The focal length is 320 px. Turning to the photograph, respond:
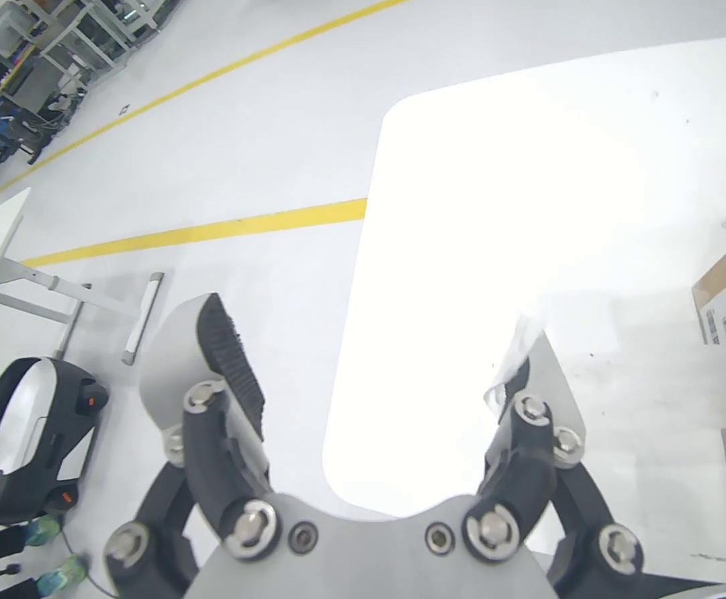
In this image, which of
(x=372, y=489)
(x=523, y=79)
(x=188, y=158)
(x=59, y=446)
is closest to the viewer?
(x=372, y=489)

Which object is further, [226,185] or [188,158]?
[188,158]

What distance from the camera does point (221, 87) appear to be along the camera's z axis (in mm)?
2179

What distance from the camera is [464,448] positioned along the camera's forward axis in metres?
0.305

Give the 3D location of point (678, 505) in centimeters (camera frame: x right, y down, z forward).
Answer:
(25.3, 16.5, 22.2)

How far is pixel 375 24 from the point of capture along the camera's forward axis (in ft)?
5.742

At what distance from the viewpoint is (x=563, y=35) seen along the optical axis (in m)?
1.225

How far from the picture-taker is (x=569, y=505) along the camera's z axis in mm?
74

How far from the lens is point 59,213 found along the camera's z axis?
2535mm

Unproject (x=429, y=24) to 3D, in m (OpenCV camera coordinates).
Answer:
(0.329, -1.369, 1.568)

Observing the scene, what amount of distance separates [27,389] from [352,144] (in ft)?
5.538

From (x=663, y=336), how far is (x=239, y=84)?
100.54 inches

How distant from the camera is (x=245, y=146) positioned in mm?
1789

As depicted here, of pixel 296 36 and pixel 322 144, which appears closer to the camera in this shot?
pixel 322 144

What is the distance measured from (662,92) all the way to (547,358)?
0.482 meters

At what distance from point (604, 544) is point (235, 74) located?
2777mm

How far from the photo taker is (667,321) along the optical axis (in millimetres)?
272

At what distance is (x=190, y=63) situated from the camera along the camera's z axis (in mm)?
2572

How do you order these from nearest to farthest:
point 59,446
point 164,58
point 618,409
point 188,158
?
point 618,409 < point 59,446 < point 188,158 < point 164,58

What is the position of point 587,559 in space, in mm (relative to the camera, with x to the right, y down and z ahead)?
(50, 57, 63)

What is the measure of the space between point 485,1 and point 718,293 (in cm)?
190.8

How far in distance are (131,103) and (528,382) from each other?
3.798 m
